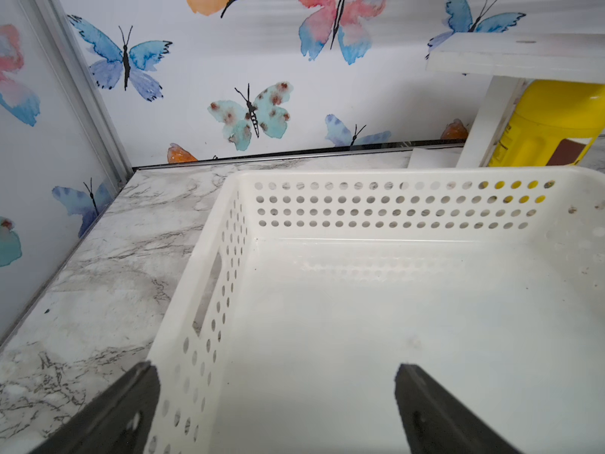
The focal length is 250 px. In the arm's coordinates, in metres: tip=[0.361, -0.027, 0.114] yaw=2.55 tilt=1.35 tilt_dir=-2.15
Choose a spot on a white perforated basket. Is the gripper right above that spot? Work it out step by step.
White perforated basket: at (466, 273)
Going straight down, the gripper lands at: (284, 452)
Offset right in the picture ≈ 0.183 m
Offset up in the picture ≈ 0.125 m
Picture right, in the arm's axes = (cos(yaw), sin(yaw)) = (cos(2.55), sin(2.55)) = (-0.830, 0.558)
Picture up, in the arm's axes = (-sin(yaw), cos(yaw)) = (-0.558, -0.830)
Move = offset right × picture right + offset up × picture up = 0.183 × (-0.830, 0.558) + 0.125 × (-0.558, -0.830) = (-0.222, -0.002) m
Target = tip + move = (0.361, -0.027) + (-0.222, -0.002) = (0.139, -0.029) m
Distance to move = √((-0.222)² + (-0.002)²) = 0.222 m
Lined up (within 0.02 m)? 0.222 ≥ 0.02, so no
